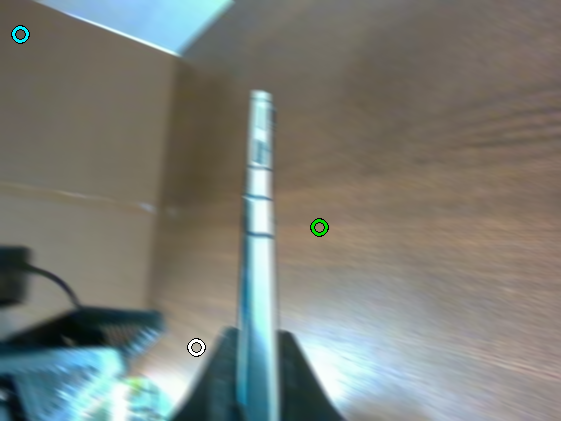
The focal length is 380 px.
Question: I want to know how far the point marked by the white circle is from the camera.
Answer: 67.8 cm

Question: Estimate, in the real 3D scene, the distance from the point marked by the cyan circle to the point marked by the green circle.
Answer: 79.1 cm

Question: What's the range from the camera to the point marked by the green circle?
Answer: 47.8 cm

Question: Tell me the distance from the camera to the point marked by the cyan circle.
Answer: 78.6 cm

